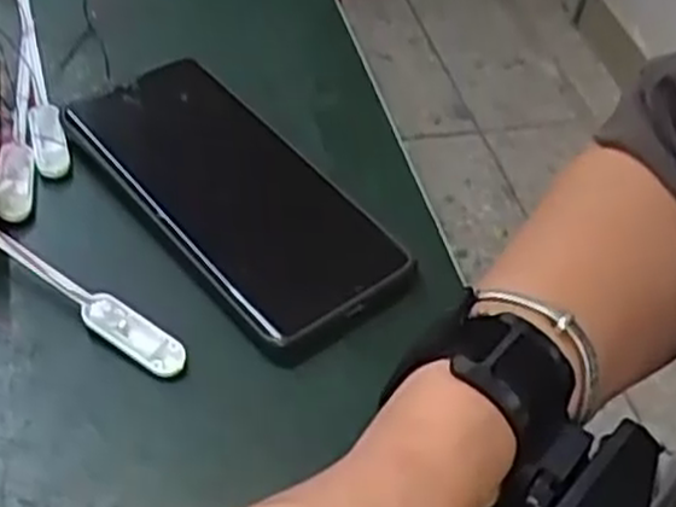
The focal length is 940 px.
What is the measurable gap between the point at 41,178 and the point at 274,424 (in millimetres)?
161

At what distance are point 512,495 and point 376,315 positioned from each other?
10.3 centimetres

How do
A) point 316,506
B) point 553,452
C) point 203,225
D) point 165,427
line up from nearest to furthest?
1. point 316,506
2. point 553,452
3. point 165,427
4. point 203,225

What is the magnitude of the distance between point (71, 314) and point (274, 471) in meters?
0.10

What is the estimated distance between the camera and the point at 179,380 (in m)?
0.34

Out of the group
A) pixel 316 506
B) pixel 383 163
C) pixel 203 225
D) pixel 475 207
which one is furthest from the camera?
pixel 475 207

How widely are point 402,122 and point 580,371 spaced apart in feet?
4.11

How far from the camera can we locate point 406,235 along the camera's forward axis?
0.40 meters

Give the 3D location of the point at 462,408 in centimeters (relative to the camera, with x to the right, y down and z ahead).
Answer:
(3.6, 4.5, 27.1)

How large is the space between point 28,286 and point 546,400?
0.20m

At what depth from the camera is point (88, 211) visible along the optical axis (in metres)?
0.40

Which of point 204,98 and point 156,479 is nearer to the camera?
point 156,479

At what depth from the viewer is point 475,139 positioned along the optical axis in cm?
155.9

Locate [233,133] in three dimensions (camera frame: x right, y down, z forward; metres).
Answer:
(-0.048, -0.055, 0.426)

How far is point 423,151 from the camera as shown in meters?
1.50

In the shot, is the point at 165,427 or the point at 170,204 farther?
the point at 170,204

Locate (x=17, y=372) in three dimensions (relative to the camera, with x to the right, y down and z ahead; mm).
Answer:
(-117, 44, 340)

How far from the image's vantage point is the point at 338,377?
0.35 meters

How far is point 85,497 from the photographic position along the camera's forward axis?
31.3 cm

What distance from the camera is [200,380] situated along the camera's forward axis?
34.6 centimetres

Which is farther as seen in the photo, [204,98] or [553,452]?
[204,98]

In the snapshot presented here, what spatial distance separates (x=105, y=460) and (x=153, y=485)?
0.02m

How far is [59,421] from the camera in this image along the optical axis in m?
0.33
